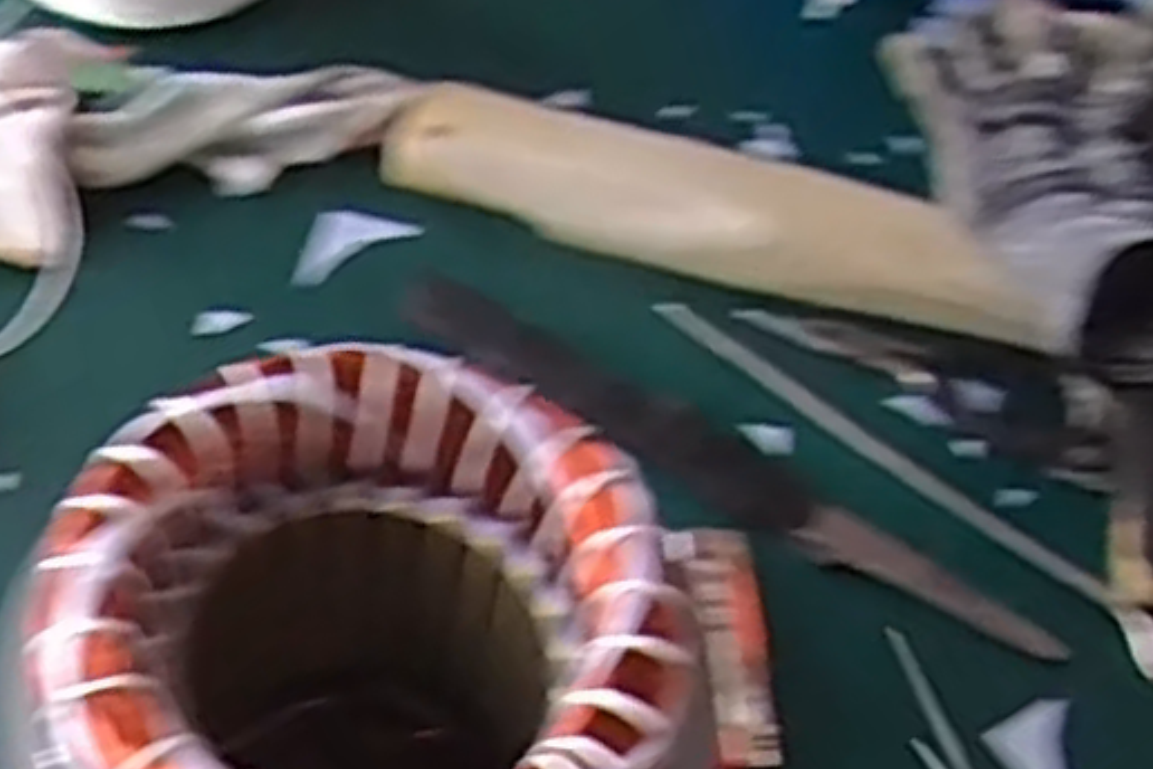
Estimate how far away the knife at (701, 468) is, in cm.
50.7
